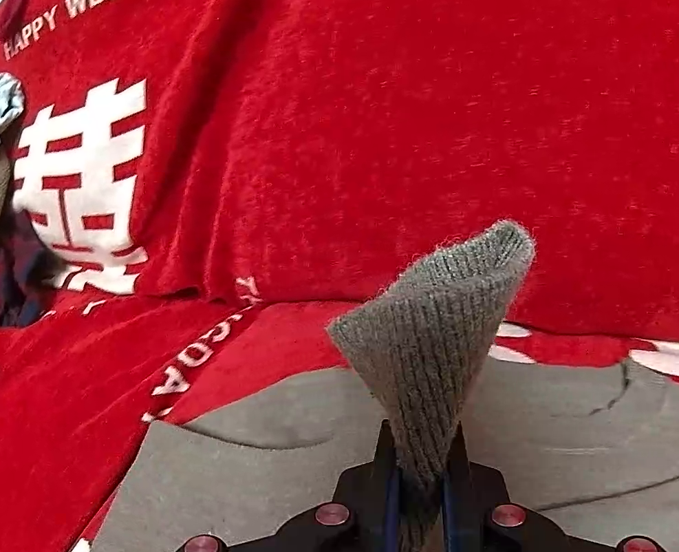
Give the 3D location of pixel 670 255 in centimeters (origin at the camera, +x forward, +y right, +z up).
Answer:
(23.3, 23.0, 2.1)

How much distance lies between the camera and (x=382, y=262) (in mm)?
345

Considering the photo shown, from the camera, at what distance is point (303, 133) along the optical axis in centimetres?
32.8

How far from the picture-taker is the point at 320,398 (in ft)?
0.981

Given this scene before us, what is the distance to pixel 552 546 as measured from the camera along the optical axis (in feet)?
0.181

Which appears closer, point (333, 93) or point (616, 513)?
point (616, 513)

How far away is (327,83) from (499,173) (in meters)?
0.147

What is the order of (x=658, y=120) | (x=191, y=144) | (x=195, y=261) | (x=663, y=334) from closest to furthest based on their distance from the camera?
(x=658, y=120), (x=663, y=334), (x=191, y=144), (x=195, y=261)

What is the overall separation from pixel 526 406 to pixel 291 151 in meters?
0.269

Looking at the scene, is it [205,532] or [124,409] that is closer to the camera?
[205,532]

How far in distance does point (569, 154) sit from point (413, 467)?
0.785 feet

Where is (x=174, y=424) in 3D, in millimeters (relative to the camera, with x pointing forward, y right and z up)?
(320, -142, -117)

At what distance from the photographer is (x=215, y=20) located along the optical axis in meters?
0.324

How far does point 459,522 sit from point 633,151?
263 mm

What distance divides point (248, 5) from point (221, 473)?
1.230 feet

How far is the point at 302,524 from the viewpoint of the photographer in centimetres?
7.0

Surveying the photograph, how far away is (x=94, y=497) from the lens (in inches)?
10.99

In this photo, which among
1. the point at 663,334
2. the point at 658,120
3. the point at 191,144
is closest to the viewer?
the point at 658,120

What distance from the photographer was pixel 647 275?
24.9 cm

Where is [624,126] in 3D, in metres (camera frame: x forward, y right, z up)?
(0.219, 0.179, 0.105)

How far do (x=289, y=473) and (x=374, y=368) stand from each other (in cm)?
19.5

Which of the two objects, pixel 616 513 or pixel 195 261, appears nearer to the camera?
pixel 616 513

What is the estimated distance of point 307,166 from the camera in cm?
33.6
